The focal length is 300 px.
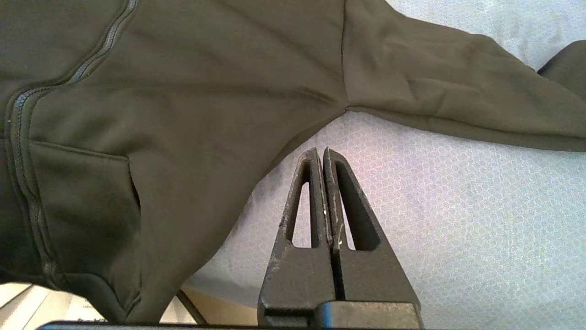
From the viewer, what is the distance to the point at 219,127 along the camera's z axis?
304mm

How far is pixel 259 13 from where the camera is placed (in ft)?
1.164

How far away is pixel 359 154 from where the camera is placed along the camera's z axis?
32.1 centimetres

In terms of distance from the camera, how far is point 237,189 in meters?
0.285

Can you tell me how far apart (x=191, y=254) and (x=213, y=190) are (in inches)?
2.45

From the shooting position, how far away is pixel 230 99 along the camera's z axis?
0.315 m

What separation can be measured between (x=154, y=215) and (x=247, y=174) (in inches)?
3.61

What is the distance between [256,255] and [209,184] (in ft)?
0.282

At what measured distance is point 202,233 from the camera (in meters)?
0.276

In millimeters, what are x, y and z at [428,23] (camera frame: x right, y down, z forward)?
(161, -172, 353)

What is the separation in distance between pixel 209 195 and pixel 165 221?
0.045 m

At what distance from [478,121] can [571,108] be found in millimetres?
103

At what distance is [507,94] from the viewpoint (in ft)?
1.102

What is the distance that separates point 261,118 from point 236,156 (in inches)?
1.95

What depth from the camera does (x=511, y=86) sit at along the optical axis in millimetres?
337

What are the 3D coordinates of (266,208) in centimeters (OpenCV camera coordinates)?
(-3.0, 4.4, 30.5)

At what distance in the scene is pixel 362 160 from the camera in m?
0.319

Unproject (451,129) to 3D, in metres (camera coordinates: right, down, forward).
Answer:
(0.176, -0.041, 0.329)
